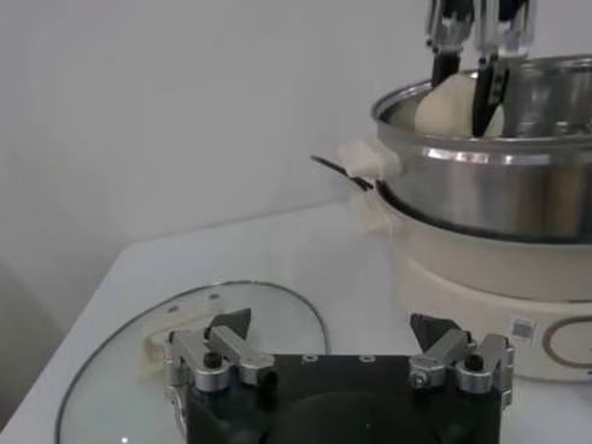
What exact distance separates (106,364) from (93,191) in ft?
1.12

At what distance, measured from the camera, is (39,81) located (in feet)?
1.96

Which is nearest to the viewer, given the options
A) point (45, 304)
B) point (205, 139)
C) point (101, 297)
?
point (101, 297)

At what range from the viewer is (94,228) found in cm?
70.8

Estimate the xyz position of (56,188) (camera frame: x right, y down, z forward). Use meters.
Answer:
(-0.399, -0.055, 0.672)

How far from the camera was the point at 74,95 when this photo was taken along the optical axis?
2.001 ft

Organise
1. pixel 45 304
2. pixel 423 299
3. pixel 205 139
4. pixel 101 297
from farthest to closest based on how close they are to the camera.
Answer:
pixel 45 304
pixel 205 139
pixel 101 297
pixel 423 299

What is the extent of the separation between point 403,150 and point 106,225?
0.58 m

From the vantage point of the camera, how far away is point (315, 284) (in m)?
0.52

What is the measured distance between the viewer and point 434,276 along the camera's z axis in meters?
0.35

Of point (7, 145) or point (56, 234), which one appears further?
point (56, 234)

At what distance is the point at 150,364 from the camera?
1.287ft

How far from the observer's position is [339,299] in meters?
0.48

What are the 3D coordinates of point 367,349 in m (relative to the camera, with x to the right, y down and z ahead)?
(0.073, 0.130, 0.402)

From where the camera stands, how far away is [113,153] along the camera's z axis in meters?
0.65

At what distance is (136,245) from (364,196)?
0.47 m

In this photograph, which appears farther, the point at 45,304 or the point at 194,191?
the point at 45,304

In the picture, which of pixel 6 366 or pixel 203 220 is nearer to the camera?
pixel 203 220

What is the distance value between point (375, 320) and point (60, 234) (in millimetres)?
577

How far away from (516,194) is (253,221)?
50.0 centimetres

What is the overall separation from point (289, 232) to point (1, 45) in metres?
0.49

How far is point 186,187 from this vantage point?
27.02 inches

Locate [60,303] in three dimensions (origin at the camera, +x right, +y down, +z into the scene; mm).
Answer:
(-451, 156, 773)
